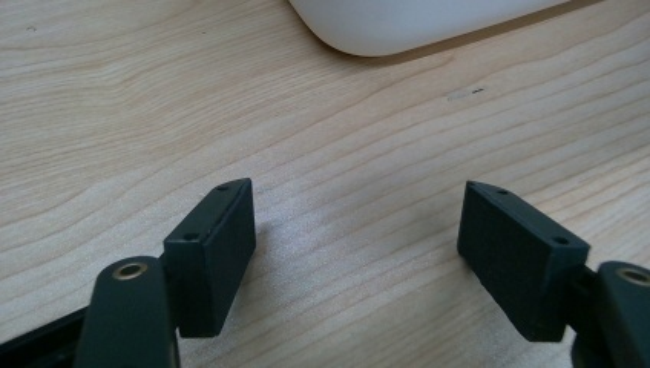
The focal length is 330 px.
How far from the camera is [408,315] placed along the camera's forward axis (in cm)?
9.7

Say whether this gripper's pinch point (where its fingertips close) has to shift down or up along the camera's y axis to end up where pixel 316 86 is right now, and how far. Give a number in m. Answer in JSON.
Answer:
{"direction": "up", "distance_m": 0.049}

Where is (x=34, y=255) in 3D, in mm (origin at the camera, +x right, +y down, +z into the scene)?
(-92, 22, 104)

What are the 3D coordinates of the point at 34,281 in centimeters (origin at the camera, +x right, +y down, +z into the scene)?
(-8.8, 2.9, 10.0)

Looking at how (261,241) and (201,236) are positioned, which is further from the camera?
(261,241)

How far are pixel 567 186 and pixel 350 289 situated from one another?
0.09 meters

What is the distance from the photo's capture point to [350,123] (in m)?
0.13

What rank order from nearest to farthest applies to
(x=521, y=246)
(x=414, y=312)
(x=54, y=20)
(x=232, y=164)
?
(x=521, y=246) → (x=414, y=312) → (x=232, y=164) → (x=54, y=20)

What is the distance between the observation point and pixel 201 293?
0.219 ft

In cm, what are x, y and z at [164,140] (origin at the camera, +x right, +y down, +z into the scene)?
(-6.1, -1.7, 12.6)

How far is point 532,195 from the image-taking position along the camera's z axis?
116mm

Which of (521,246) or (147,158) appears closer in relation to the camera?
(521,246)

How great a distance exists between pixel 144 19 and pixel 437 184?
6.17 inches

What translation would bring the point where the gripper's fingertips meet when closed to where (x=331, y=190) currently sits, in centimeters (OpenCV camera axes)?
(-0.7, -0.5, 0.3)

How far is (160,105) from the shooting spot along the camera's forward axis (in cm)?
13.4

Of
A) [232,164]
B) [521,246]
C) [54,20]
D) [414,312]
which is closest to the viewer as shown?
[521,246]

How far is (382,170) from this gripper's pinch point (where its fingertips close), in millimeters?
18

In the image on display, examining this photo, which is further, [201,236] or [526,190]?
[526,190]

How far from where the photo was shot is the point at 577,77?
0.474 feet

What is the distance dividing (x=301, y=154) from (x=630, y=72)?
15.0 centimetres

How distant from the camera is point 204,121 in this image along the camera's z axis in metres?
0.13

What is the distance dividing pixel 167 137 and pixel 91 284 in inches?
2.22

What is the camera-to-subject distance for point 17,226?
0.11 m

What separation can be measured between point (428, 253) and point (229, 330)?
0.212 feet

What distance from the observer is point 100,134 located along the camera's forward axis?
0.417 ft

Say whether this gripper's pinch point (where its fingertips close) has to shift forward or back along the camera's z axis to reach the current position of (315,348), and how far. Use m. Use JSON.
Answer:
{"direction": "back", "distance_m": 0.021}

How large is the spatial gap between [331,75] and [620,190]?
0.12 meters
